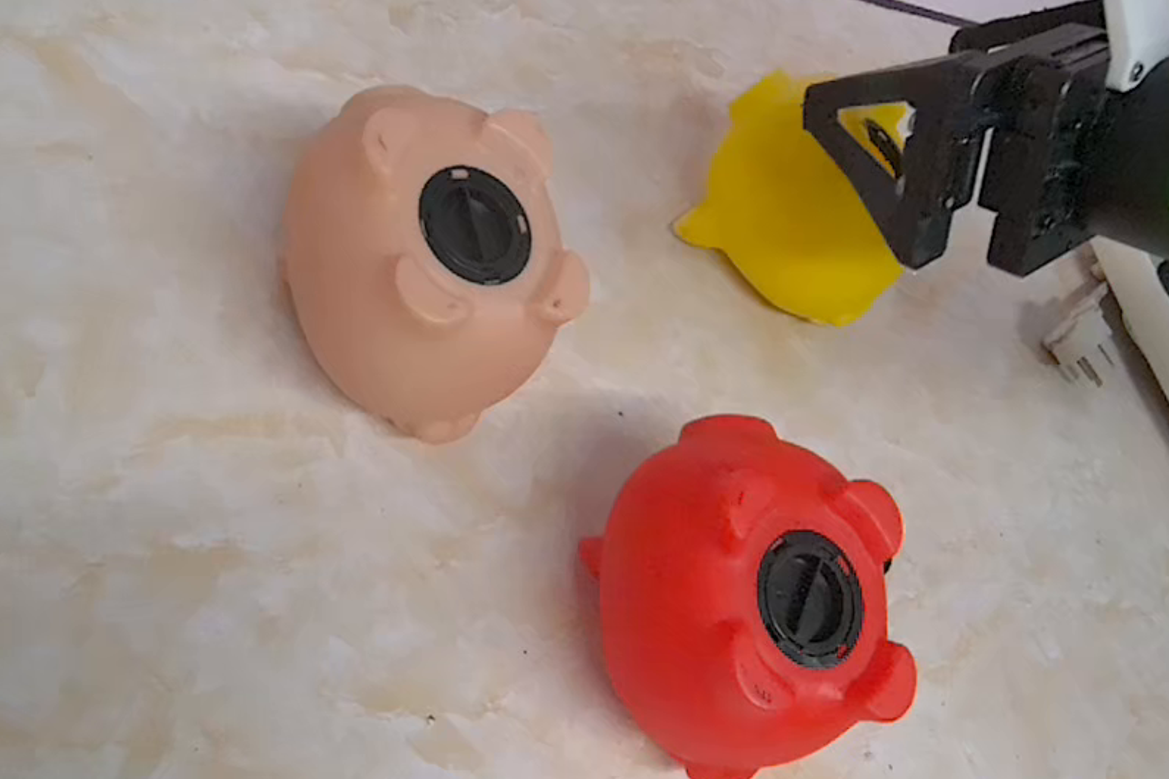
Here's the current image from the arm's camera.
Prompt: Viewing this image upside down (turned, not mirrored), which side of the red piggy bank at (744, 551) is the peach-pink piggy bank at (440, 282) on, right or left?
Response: right

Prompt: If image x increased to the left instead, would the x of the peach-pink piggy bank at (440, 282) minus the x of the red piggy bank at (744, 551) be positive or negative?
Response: positive

